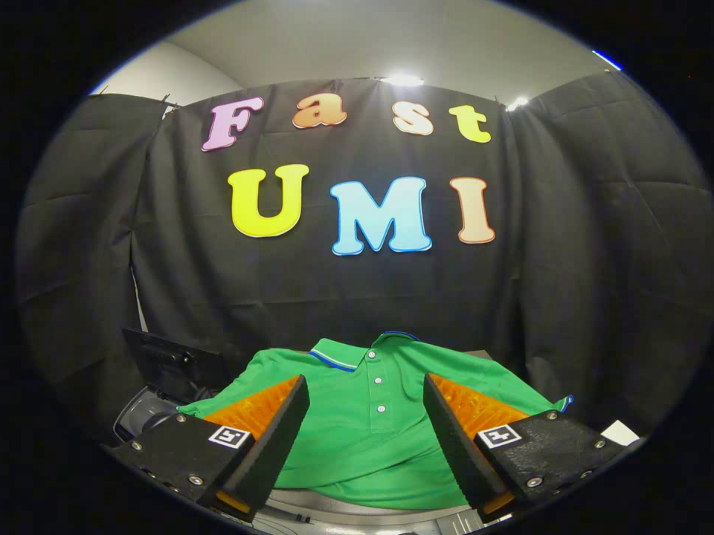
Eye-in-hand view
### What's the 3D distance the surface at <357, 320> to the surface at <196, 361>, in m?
0.622 metres

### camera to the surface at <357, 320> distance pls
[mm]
899 millimetres

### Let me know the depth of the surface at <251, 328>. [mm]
869 millimetres

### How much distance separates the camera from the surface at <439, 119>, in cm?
82.3 centimetres

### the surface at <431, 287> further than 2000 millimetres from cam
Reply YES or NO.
NO

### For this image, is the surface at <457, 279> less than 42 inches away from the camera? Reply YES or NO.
YES

